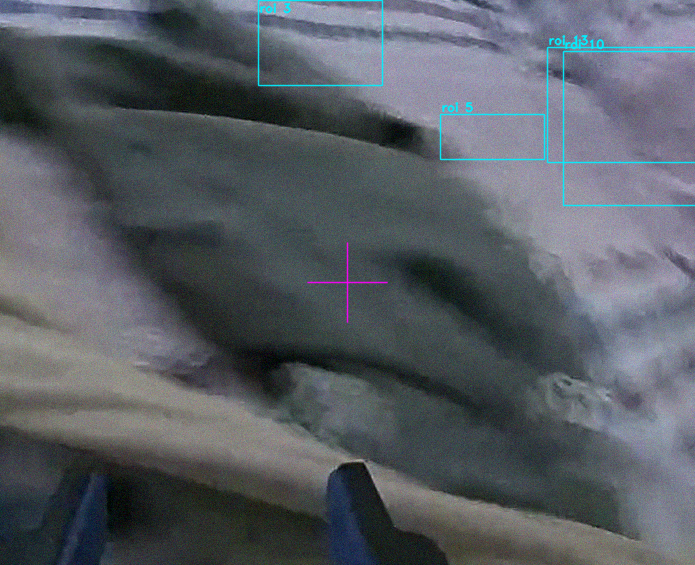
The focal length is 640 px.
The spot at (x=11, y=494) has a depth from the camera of 6.6 inches.
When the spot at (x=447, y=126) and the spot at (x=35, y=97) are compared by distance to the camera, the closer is the spot at (x=35, y=97).
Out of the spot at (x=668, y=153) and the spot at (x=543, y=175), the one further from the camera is the spot at (x=668, y=153).
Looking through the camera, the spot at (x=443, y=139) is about 14.7 inches away.
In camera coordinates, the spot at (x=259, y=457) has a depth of 6.6 inches.
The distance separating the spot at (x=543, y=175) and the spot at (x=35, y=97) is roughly 12.2 inches.
